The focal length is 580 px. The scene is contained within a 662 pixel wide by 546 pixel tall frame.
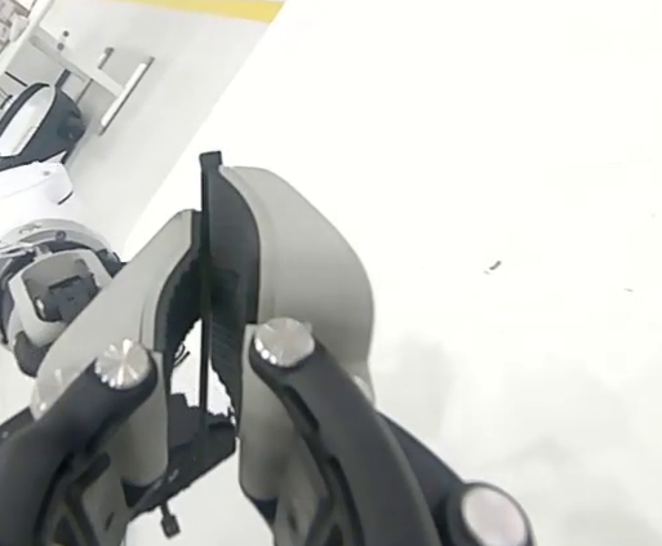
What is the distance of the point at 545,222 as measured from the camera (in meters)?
0.42

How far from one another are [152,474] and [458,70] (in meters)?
0.49

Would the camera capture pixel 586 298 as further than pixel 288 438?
Yes

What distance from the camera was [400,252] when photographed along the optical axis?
0.47m

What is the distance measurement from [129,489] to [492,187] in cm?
40.1

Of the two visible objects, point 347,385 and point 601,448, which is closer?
point 347,385

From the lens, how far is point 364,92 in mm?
578

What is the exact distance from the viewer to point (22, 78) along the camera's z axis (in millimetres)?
2732

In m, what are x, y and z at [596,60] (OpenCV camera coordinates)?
(0.181, -0.155, 0.445)

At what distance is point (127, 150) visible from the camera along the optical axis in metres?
2.52

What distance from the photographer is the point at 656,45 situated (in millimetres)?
425

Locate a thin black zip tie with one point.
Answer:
(205, 289)

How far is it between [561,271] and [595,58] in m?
0.17

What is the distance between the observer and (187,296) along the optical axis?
11.2 cm

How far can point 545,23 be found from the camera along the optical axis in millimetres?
486

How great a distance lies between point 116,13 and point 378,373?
12.268 feet

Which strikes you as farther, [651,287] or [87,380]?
[651,287]

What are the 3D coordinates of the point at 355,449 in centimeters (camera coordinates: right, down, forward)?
(0.2, 2.2, 8.0)
